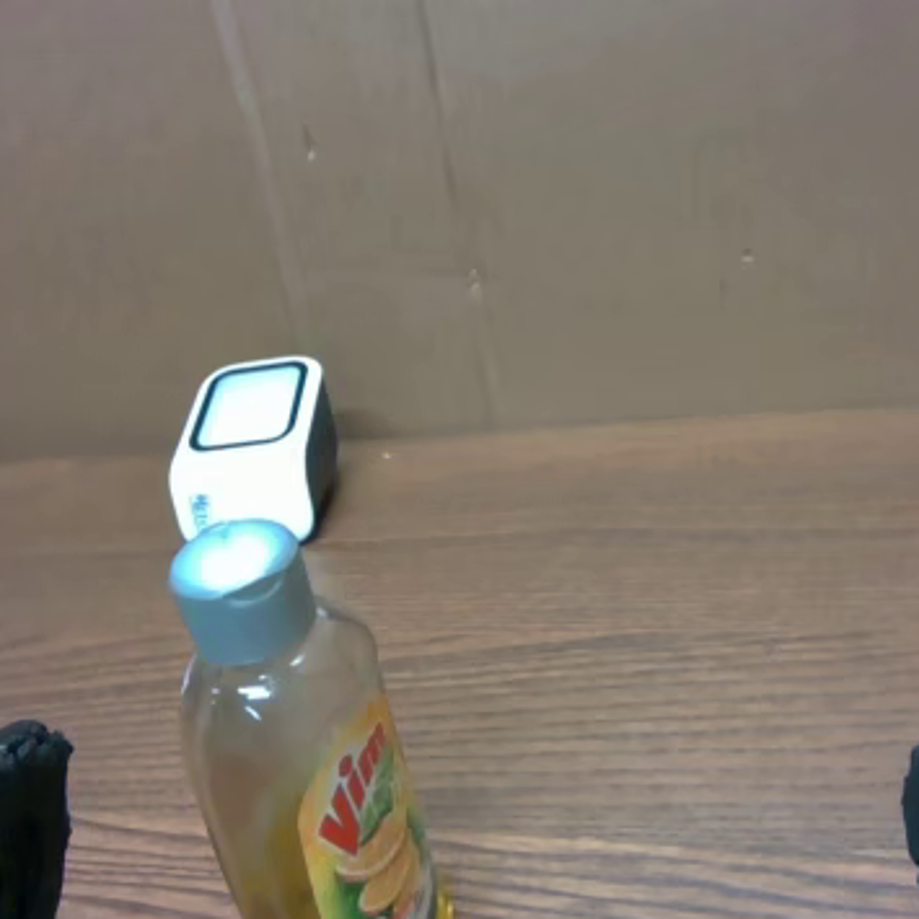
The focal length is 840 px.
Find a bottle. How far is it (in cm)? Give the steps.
Location: (301, 788)
Edges: (190, 770), (389, 711)
Size in the image = √((389 − 190)² + (770 − 711)²) = 208 px
Real size ≈ 5.1 cm
Depth = focal length × real size ÷ size in the image = 840 × 5.1 ÷ 208 = 20.6 cm
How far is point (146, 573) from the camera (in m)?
0.54
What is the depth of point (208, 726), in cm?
20.5
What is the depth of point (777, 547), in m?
0.46
